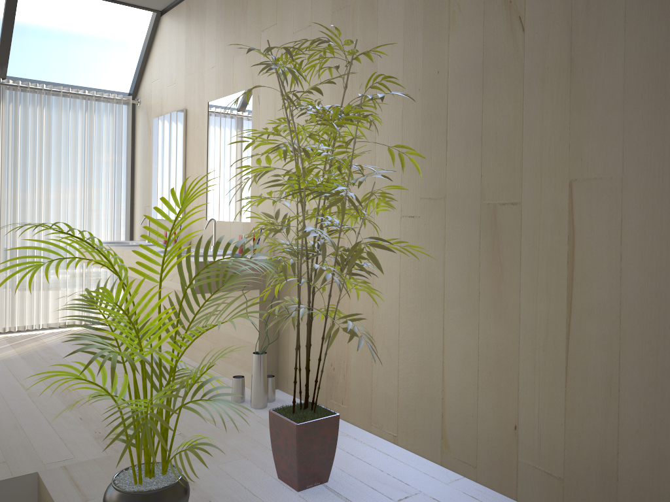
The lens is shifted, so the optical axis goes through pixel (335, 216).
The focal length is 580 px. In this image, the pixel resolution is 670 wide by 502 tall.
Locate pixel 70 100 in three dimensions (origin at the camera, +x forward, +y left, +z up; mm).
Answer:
(5044, 2305, 1011)

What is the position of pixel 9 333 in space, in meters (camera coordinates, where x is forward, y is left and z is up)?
(4.85, 2.73, -0.98)

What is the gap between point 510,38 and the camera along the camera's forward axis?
7.10 ft

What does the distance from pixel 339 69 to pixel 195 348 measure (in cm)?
220

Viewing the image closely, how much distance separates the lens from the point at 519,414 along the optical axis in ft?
6.94

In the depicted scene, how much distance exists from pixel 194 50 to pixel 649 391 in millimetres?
3802

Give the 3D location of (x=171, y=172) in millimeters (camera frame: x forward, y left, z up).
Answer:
(4698, 1329, 352)

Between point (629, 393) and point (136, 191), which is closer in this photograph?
point (629, 393)

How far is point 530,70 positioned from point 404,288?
3.50 feet

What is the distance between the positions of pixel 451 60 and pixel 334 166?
69 centimetres

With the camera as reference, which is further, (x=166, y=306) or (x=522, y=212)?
(x=166, y=306)

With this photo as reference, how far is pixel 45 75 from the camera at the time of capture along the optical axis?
14.0 meters

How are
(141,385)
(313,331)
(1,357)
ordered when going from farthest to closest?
(1,357), (141,385), (313,331)

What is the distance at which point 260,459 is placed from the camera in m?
2.43

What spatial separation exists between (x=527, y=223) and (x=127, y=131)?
4.24m

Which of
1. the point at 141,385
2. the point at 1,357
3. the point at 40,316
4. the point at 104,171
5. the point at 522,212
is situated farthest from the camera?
the point at 104,171

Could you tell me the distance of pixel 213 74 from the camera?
4.15 metres

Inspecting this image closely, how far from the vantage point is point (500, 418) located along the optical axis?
2.18 metres

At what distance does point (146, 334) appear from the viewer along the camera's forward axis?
1726 mm

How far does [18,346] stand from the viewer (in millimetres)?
4382

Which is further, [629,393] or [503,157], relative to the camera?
[503,157]

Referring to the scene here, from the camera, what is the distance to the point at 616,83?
6.06ft

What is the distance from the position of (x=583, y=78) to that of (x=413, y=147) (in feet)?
2.65
